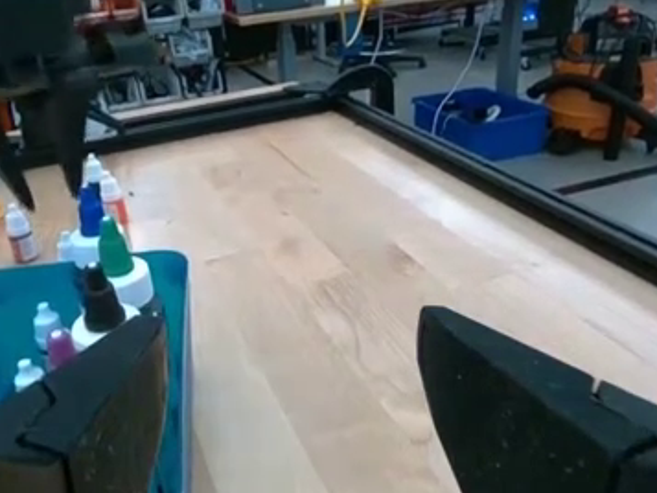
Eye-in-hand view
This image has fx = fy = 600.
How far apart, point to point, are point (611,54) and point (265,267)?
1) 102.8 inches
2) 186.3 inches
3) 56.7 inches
1) 102.8 inches
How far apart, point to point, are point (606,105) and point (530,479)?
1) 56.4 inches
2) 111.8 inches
2) 111.8 inches
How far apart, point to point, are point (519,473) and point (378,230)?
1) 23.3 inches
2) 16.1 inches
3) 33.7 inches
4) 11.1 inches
2) 16.1 inches
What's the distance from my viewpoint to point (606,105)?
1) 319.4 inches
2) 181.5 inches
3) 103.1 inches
3) 103.1 inches
